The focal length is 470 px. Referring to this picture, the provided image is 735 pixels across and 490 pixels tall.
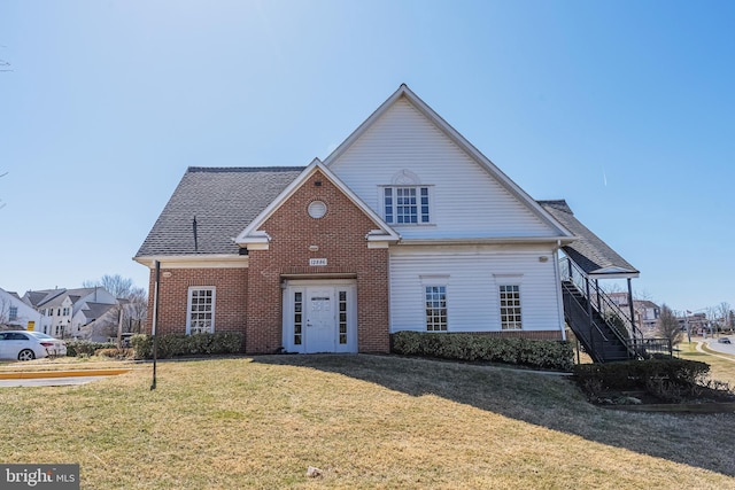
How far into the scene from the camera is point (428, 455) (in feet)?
21.2

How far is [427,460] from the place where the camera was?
6.27m

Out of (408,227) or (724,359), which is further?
(724,359)

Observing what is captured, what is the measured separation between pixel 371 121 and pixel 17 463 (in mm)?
14702

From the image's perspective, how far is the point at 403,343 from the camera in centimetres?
1505

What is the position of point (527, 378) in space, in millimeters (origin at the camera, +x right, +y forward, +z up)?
(4274, 12500, -3554)

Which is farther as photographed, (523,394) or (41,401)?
(523,394)

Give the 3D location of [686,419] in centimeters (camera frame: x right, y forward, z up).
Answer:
(695, 1022, -381)

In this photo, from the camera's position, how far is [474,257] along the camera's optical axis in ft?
54.9

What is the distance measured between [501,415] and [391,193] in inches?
399

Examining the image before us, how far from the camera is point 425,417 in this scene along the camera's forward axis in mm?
8266

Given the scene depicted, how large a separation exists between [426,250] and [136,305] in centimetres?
4961

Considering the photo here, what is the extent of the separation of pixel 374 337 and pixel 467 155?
7741 mm

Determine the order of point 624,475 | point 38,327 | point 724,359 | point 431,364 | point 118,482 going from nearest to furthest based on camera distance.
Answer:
point 118,482, point 624,475, point 431,364, point 724,359, point 38,327

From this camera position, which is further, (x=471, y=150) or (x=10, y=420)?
(x=471, y=150)

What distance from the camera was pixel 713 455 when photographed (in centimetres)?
765

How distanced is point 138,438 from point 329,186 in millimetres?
10399

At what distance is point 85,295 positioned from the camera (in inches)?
2899

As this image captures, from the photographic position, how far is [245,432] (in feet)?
22.8

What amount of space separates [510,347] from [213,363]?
8.89 metres

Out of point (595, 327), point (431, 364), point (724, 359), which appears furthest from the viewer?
point (724, 359)

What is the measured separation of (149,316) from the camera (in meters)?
16.2

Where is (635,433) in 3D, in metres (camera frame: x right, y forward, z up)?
(4.99, 8.72, -3.50)
